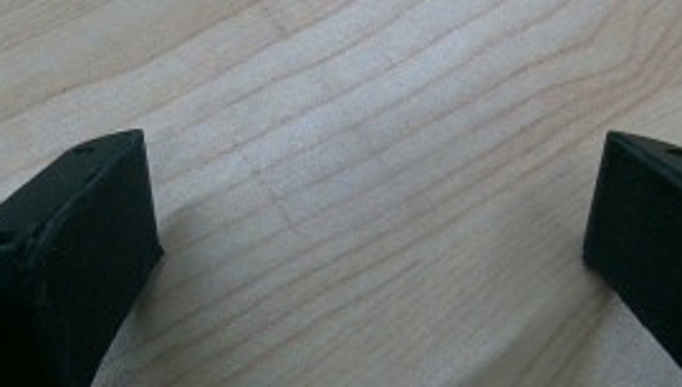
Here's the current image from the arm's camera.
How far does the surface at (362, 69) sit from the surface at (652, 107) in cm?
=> Best guess: 6.4 centimetres.
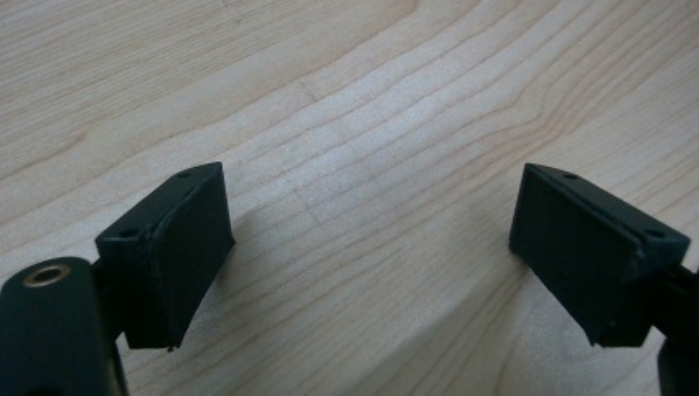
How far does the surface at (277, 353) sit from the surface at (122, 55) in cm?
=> Best guess: 12.1 centimetres.
